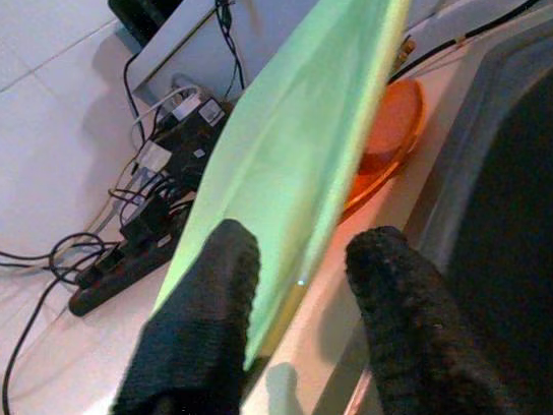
> How far away from the viewer does the surface at (231, 172) sit?
8.9 inches from the camera.
> For this image, determine the depth of the surface at (15, 270).
25.7 inches from the camera.
> Let me know the depth of the surface at (72, 267).
Approximately 27.3 inches.
> What is the distance between the surface at (40, 234) and the surface at (72, 267), measured point to point?
Looks like 3.0 inches.
